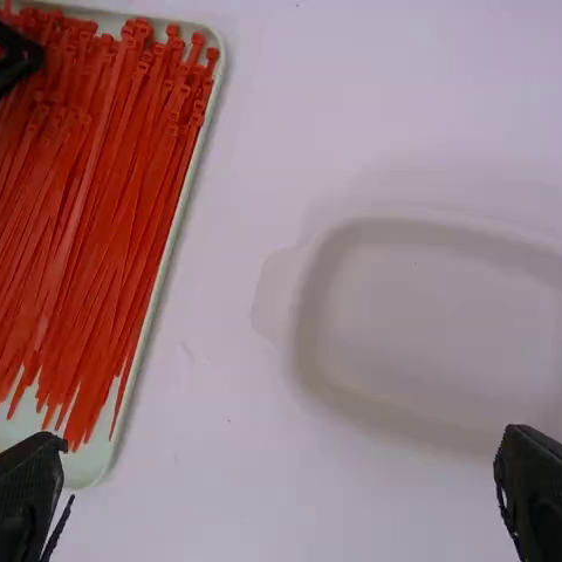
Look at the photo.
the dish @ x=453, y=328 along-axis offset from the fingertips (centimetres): 19.7
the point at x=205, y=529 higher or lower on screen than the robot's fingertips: lower
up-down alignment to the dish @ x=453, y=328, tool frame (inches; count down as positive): 3.5
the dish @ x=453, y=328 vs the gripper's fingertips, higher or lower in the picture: higher
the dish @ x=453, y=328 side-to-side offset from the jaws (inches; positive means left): -4.6
